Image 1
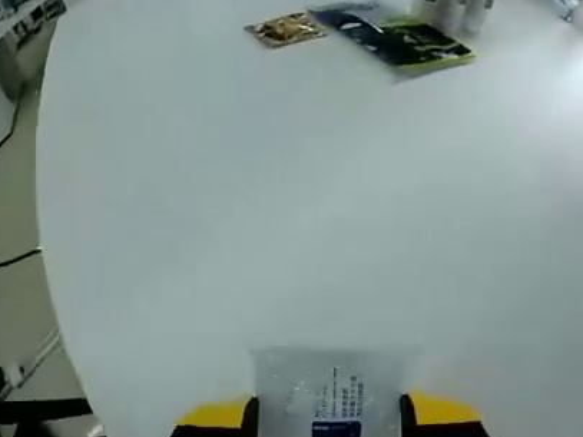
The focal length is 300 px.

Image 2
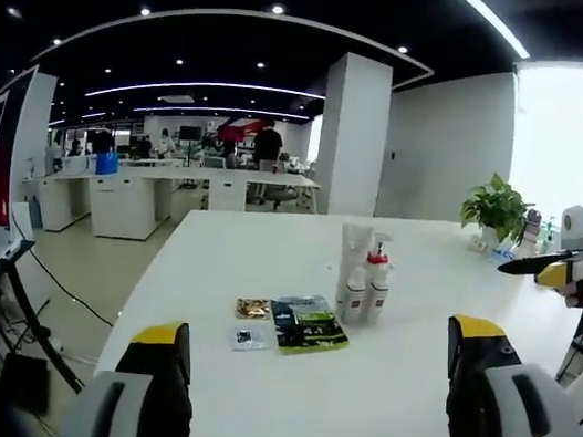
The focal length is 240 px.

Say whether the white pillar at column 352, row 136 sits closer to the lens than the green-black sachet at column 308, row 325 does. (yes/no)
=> no
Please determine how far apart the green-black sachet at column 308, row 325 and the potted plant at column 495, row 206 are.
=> around 38.3 inches
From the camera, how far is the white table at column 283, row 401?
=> around 9.2 inches
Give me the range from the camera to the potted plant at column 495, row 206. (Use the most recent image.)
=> around 29.1 inches
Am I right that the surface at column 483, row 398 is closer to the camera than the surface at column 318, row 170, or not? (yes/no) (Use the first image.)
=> yes
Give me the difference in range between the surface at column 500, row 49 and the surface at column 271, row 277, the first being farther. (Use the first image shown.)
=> around 4.7 inches
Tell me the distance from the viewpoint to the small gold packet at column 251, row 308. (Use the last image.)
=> around 16.9 inches
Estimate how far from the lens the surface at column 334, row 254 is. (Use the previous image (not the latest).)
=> around 6.1 inches
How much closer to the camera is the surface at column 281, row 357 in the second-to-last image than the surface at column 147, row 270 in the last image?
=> 14.4 inches
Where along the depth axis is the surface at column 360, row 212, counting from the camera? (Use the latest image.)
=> around 118.2 inches
